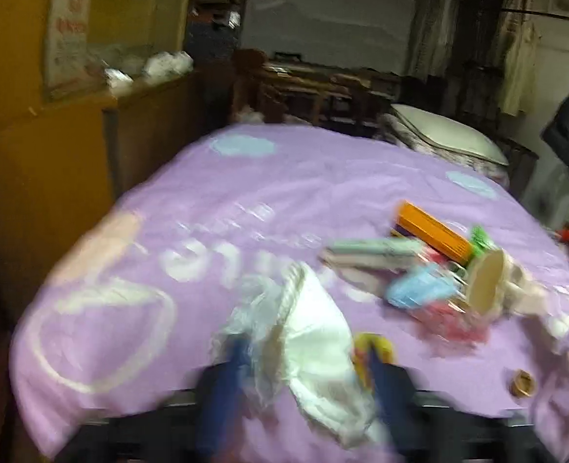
> Estimate how far from the lens the surface at column 343, row 219 is. Report lengths in cm.
43.9
> Check whether the distance from the camera to the surface at column 444, row 186 is below 40 centimetres.
No
> Which is more close to camera, the surface at column 498, row 124 or the surface at column 241, row 87?
surface at column 241, row 87
> Distance between the surface at column 498, row 124 and the surface at column 453, row 357 please
Report lengths in cm.
221.6
> Measure how far the surface at column 421, row 312 and the surface at column 241, row 87 are from each other. Report lengths in cm.
130.7
> Could you estimate how far the surface at column 421, row 312 is from the camera, in cm?
27.0
